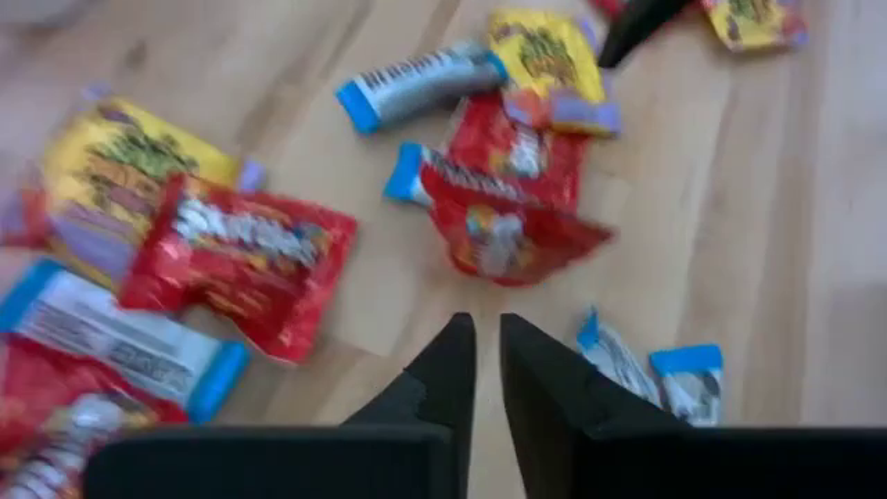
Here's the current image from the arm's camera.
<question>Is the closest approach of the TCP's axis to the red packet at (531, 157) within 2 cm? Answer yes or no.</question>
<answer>no</answer>
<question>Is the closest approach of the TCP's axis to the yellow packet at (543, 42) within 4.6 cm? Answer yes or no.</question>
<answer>no</answer>
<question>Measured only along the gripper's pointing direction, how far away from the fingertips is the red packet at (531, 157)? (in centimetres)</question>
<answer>13.5</answer>
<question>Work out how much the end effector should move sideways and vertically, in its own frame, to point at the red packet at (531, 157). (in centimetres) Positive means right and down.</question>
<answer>[3.2, -2.4]</answer>
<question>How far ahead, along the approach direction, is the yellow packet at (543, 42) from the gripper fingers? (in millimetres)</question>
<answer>187</answer>
